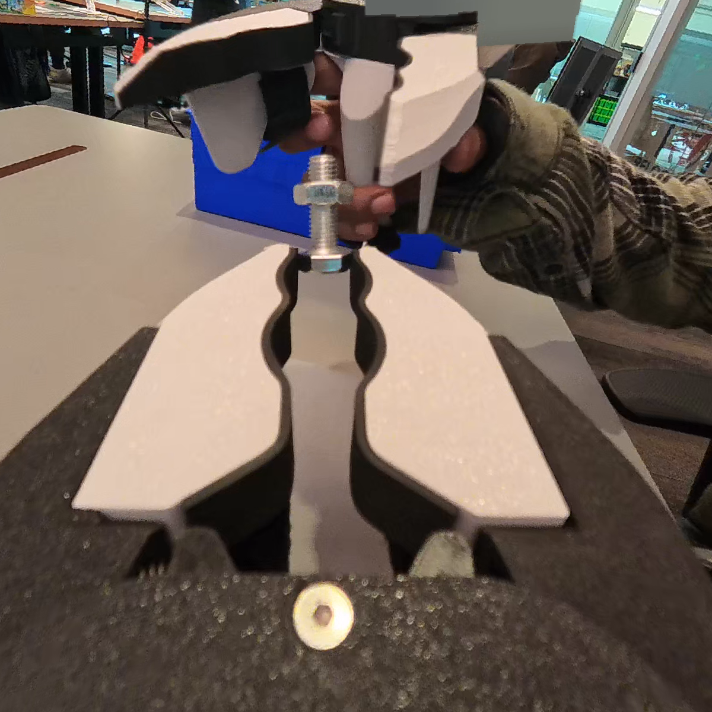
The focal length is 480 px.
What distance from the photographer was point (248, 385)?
0.270 feet

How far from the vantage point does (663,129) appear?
354.4cm

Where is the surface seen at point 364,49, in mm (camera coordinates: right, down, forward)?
(3, -132, 188)

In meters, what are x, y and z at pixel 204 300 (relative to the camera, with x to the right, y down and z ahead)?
(-0.033, -0.013, 0.100)

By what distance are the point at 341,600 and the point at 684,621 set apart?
0.127 feet

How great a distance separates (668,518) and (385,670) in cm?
4.4

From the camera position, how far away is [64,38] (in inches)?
80.34

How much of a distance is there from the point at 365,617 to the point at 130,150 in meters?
0.692

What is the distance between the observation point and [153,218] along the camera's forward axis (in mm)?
450

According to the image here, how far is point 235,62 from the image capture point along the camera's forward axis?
0.162 meters

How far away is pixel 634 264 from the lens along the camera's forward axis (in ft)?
1.073

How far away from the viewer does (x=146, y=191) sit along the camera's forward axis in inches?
19.56

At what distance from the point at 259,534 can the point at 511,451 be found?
174 millimetres

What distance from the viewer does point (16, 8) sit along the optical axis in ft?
5.674

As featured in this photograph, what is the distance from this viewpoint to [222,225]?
0.473 meters

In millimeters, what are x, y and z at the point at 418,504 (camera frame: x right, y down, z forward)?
(8, 20, 71)
